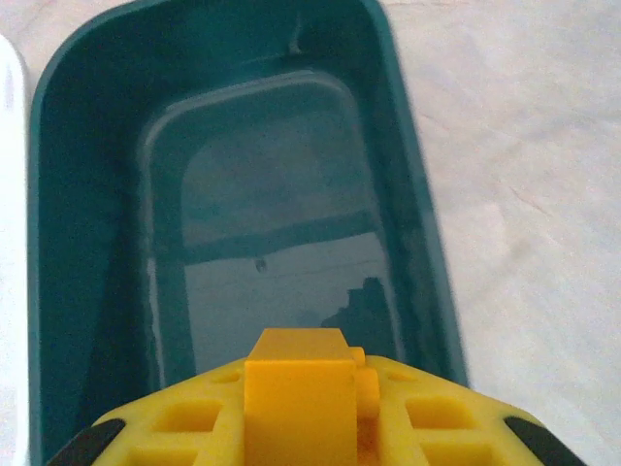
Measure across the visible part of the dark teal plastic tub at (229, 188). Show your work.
Actual size ≈ 16.4 cm
Edge pixels: (30, 243), (423, 169)
Size in pixels = sqrt((423 - 30)^2 + (243 - 169)^2) = 400 px
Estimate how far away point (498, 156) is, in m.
0.197
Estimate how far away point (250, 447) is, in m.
0.063
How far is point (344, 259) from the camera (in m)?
0.200
